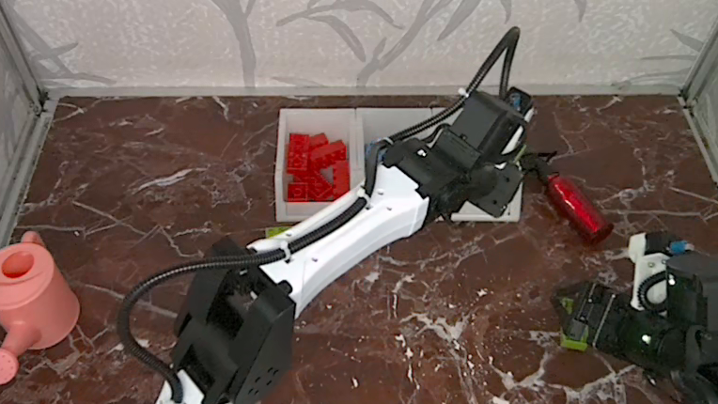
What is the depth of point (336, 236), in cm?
60.8
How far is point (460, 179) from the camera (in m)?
0.69
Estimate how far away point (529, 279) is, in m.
1.00
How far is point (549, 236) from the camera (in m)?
1.05
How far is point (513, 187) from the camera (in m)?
0.82
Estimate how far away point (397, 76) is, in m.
1.24
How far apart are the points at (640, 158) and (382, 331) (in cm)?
53.5
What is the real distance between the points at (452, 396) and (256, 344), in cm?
42.6
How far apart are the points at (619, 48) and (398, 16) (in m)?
0.40
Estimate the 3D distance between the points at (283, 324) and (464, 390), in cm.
43.9
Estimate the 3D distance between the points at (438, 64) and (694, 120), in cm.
47.0
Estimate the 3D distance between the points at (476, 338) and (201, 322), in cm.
47.1
